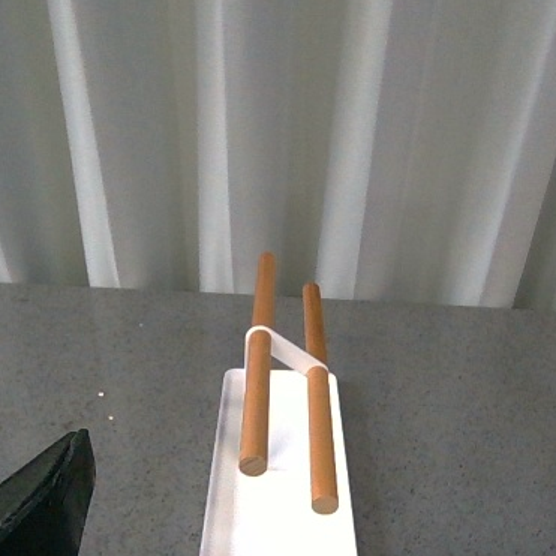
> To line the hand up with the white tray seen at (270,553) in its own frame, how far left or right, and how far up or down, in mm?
left: 12, then down: 268
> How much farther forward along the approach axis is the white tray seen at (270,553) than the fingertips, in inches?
7.9
